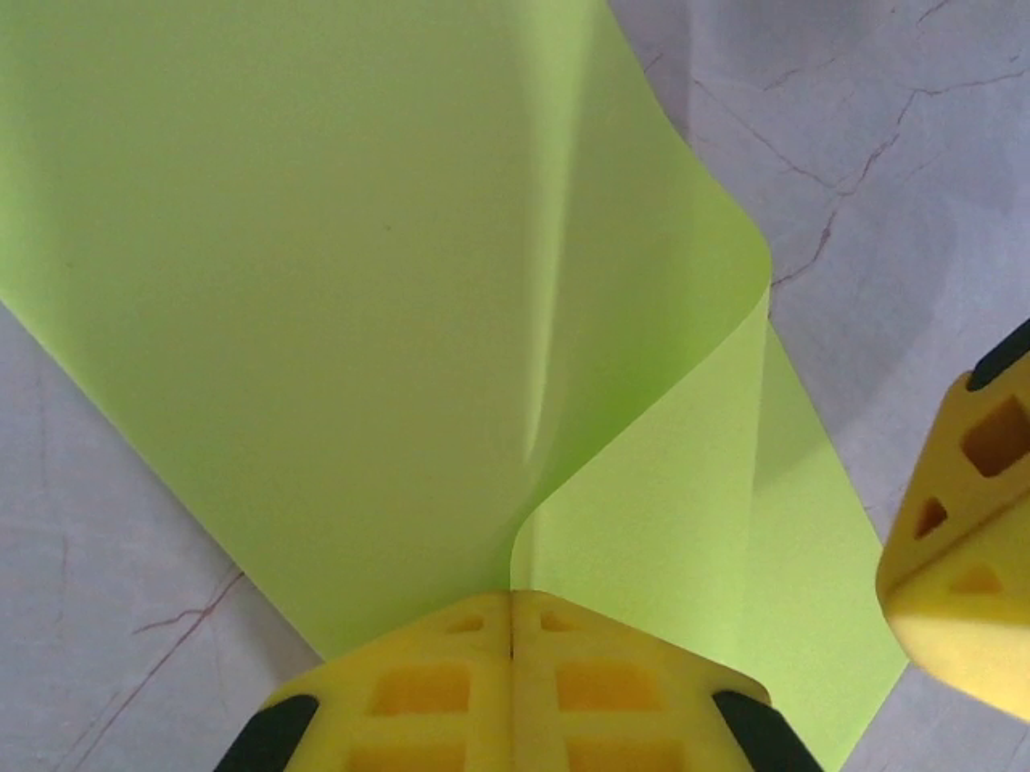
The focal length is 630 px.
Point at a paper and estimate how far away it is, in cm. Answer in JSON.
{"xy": [374, 261], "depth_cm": 8.6}
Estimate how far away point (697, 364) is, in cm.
11.1
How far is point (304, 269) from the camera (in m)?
0.082
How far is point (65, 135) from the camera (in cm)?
7.0
